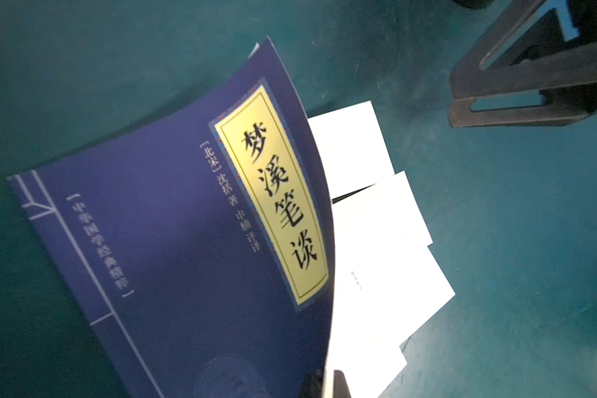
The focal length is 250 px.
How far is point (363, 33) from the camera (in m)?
0.21
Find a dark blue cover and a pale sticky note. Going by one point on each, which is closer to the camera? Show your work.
Dark blue cover: at (212, 343), depth: about 12.8 cm
Pale sticky note: at (351, 146), depth: about 18.2 cm
Depths: 12.8 < 18.2
Closer: dark blue cover
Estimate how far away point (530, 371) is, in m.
0.23
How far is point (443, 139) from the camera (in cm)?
22.9
